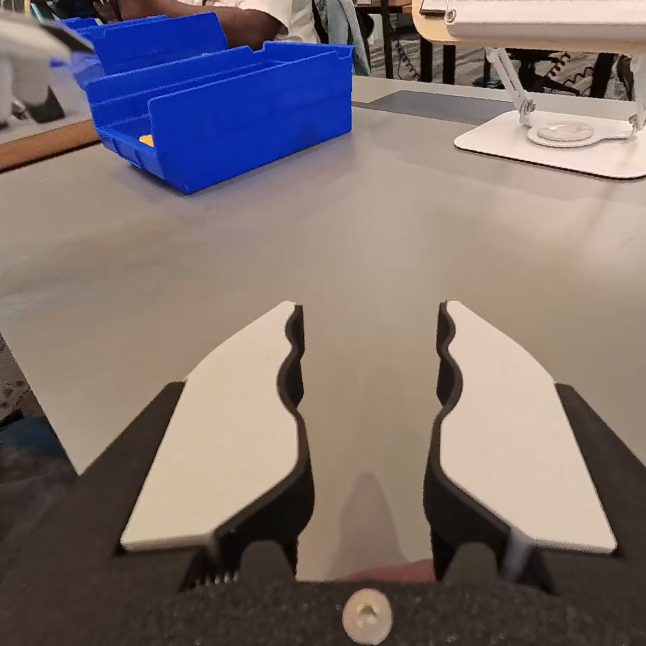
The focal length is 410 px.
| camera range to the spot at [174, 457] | 7.7 centimeters |
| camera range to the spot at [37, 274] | 40.9 centimeters |
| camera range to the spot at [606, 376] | 20.6 centimeters |
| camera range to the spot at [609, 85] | 210.5 centimeters |
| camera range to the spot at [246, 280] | 34.5 centimeters |
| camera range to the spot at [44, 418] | 43.3 centimeters |
